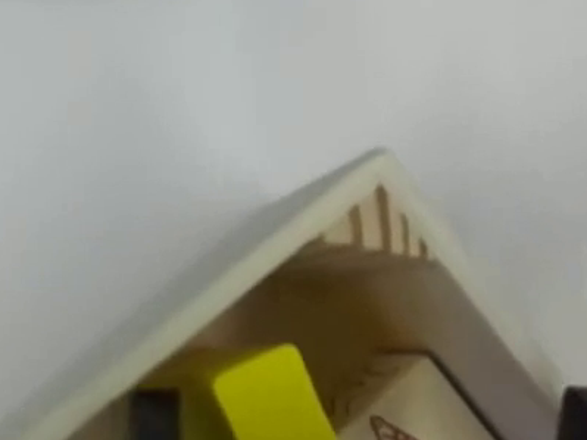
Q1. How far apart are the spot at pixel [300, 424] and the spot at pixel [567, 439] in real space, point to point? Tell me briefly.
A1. About 4.0 centimetres.

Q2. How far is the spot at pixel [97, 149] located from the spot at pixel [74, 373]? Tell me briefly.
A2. Around 4.8 centimetres, point to point.

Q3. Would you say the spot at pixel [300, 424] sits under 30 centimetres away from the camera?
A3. yes

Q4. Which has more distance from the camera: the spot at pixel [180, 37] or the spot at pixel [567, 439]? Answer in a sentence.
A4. It's the spot at pixel [180, 37].

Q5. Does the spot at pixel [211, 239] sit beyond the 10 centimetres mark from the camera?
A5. yes

